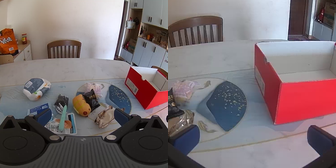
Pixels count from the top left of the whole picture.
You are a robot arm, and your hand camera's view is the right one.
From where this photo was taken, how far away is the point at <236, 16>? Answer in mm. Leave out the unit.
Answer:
1340
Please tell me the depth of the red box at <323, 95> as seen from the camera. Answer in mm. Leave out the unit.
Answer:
331
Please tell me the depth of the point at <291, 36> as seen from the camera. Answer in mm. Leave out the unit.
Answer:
3162
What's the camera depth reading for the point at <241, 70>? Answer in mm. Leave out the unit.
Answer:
551
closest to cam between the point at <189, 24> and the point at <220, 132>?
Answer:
point at <220, 132>
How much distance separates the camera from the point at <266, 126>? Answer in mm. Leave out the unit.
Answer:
352
